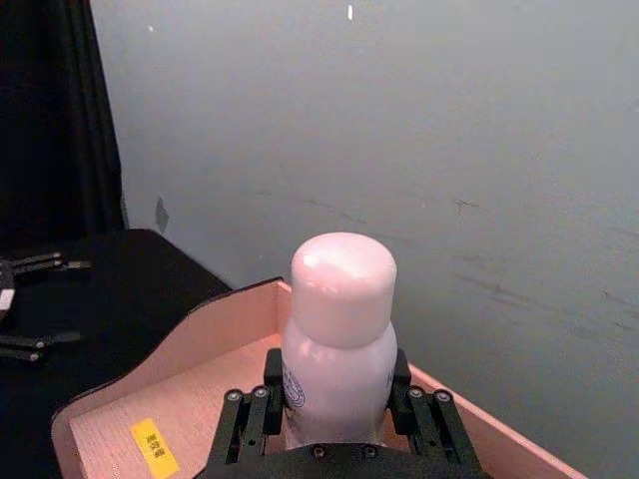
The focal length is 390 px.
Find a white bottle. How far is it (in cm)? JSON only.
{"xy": [337, 343], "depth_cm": 12.1}
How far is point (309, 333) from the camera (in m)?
0.12
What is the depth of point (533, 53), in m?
0.25
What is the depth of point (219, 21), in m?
0.49
